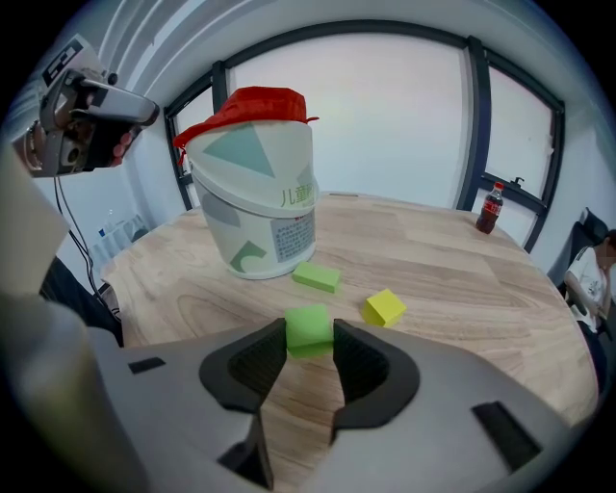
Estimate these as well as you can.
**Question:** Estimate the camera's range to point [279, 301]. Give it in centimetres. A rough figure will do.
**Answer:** 17 cm or so.

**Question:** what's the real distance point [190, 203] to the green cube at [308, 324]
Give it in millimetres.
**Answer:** roughly 2076 mm

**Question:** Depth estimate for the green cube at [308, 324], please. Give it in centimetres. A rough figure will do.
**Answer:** I'd estimate 11 cm.

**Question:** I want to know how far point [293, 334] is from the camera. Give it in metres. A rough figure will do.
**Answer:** Looks like 0.10 m.

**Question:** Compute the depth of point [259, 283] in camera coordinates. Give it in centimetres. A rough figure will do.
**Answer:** It's 20 cm away.

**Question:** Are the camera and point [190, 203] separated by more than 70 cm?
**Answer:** Yes.

